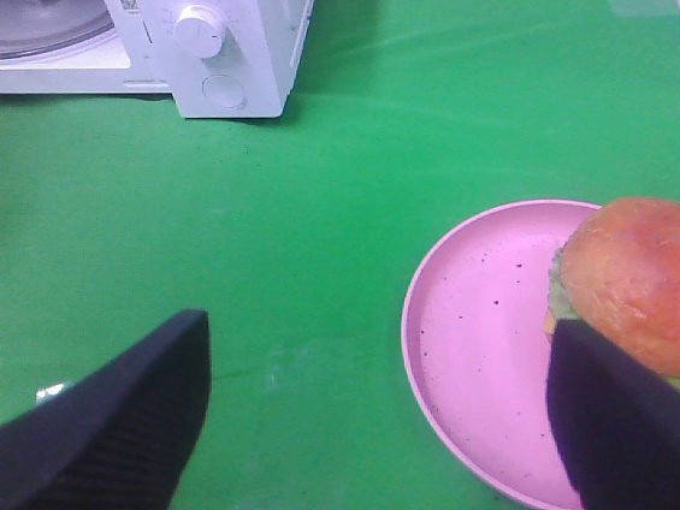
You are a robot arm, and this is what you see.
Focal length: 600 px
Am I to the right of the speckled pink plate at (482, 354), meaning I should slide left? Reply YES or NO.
NO
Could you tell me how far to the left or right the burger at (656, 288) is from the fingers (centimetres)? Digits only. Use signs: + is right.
14.2
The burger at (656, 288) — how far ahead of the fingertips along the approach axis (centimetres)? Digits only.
16.9
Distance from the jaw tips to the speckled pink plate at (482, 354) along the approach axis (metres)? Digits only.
0.217
